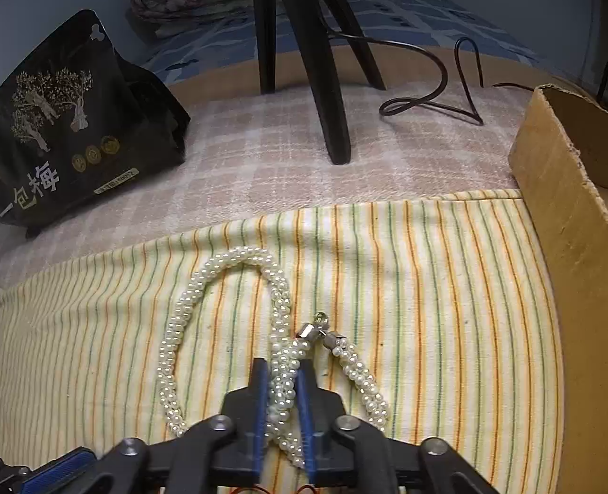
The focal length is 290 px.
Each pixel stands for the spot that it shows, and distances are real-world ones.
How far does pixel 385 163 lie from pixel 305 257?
83 millimetres

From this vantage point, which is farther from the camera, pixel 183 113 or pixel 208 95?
pixel 208 95

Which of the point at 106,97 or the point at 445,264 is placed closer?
the point at 445,264

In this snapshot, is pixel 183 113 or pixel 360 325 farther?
pixel 183 113

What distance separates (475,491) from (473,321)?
79 mm

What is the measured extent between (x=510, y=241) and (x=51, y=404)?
0.292 meters

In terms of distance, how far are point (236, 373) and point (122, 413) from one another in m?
0.069

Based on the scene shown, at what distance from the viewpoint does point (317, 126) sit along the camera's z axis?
202 mm

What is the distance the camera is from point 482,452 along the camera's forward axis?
0.078 metres

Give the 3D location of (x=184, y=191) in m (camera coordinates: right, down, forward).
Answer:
(-0.081, -0.040, 0.187)

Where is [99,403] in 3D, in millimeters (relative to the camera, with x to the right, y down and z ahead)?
(-111, 82, 112)

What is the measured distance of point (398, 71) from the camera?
0.790 feet

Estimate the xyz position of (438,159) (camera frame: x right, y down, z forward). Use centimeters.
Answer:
(8.6, -5.8, 16.7)

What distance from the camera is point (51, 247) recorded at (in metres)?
0.193

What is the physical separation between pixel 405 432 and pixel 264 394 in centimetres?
5.7

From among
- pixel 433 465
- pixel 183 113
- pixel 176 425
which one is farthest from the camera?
pixel 183 113

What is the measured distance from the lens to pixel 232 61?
0.345 metres

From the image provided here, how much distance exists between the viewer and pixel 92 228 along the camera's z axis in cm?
18.9

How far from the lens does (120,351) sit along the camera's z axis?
12.7 centimetres

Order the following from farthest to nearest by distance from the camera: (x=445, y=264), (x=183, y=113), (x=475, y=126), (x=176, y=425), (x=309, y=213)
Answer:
(x=183, y=113), (x=475, y=126), (x=309, y=213), (x=445, y=264), (x=176, y=425)

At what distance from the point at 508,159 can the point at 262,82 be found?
21.3 cm

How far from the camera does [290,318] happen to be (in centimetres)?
12.3

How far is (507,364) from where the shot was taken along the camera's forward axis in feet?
0.314
